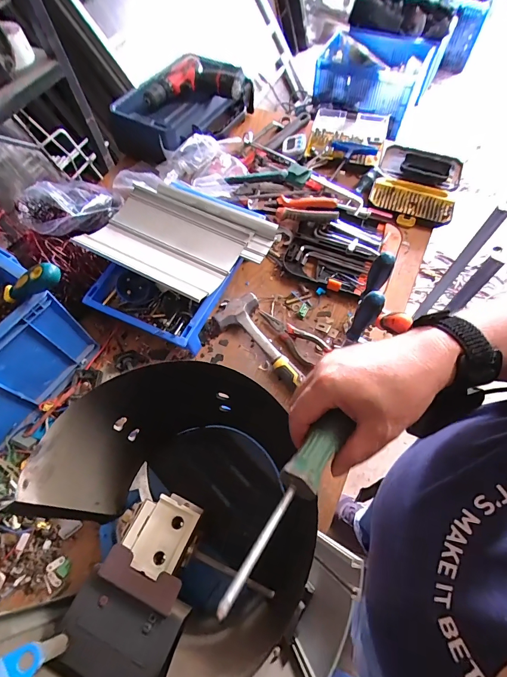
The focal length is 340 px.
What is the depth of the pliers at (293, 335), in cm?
64.4
